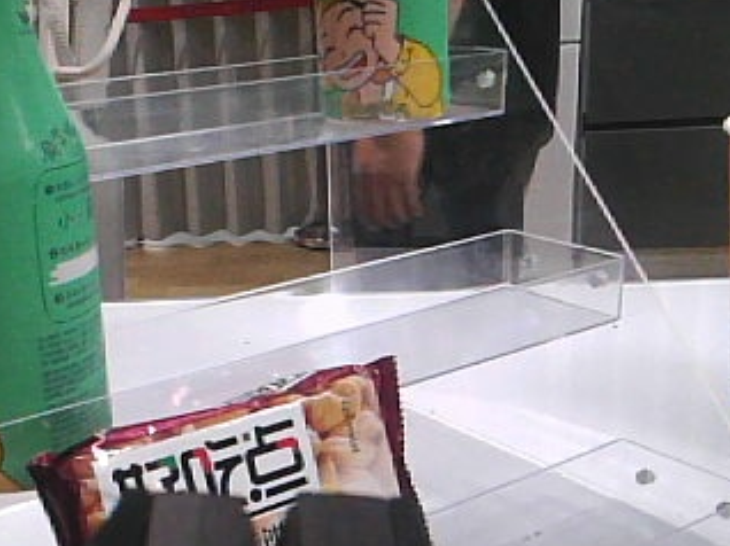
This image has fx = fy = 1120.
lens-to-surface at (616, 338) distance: 0.826 m
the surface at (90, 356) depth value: 0.386 m
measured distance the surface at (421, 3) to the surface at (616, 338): 0.366 m
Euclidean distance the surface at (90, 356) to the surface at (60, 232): 0.047 m
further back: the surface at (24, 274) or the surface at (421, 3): The surface at (421, 3)
